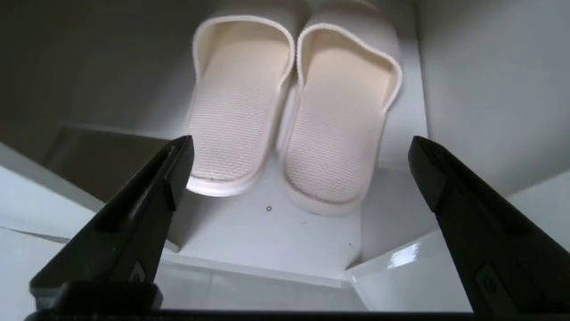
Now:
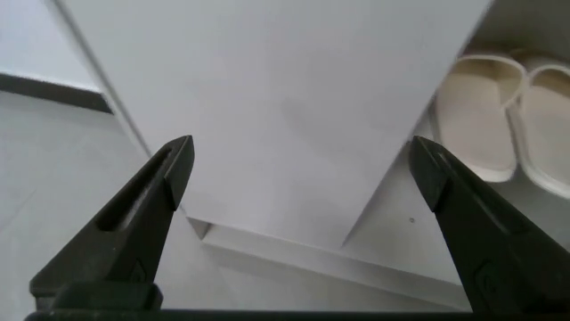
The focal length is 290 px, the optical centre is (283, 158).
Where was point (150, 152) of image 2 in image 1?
out of view
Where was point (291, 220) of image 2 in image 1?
hidden
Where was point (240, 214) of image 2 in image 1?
[34, 232]
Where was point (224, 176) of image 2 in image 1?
out of view
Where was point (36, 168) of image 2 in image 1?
out of view
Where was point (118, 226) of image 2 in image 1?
on the gripper
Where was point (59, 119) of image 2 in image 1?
out of view
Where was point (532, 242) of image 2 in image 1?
on the gripper
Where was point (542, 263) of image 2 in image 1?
on the gripper
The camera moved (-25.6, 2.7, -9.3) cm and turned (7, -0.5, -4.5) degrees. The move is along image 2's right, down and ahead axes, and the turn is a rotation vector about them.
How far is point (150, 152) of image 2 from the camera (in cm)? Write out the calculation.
In image 1: out of view, so can't triangulate
Depth: about 35.4 cm
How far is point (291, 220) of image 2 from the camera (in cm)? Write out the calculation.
In image 1: hidden, so can't triangulate
Depth: about 42.4 cm
